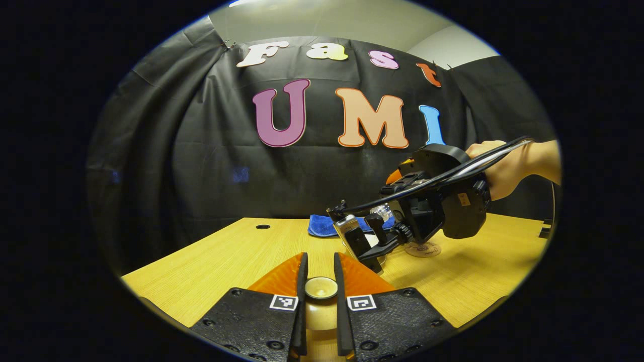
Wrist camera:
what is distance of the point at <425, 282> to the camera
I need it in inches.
About 6.8 in.
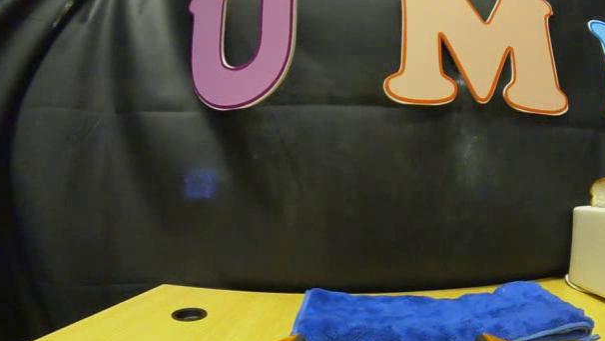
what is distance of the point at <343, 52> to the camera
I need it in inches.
About 18.5 in.
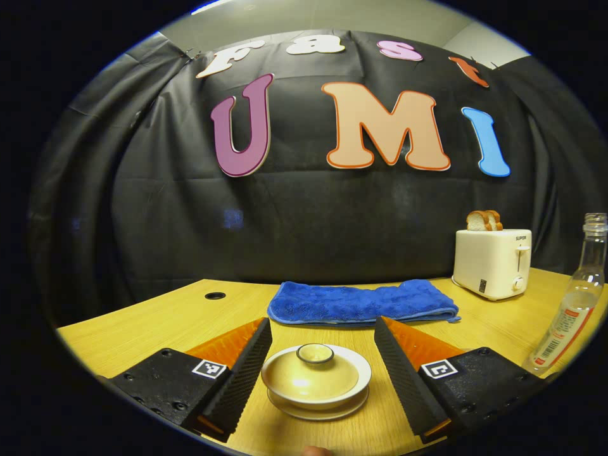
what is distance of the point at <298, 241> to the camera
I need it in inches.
About 20.1 in.
